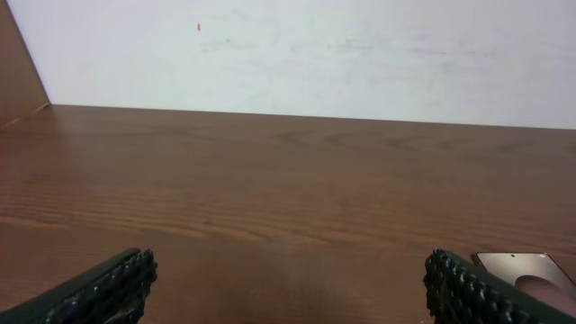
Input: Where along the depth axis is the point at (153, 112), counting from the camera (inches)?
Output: 24.0 inches
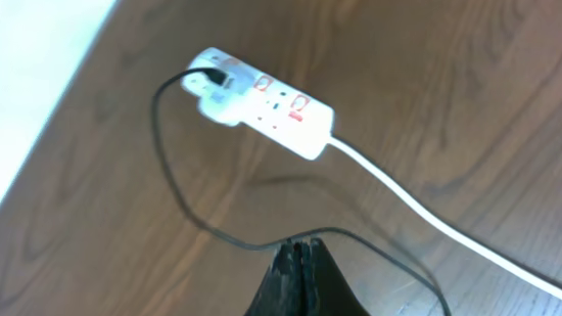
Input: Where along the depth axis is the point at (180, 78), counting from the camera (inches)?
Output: 18.6 inches
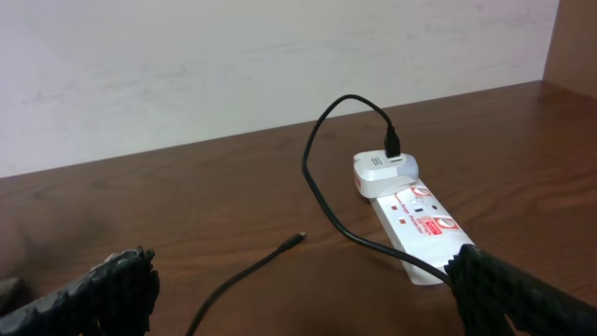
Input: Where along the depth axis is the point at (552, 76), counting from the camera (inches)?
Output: 23.5 inches
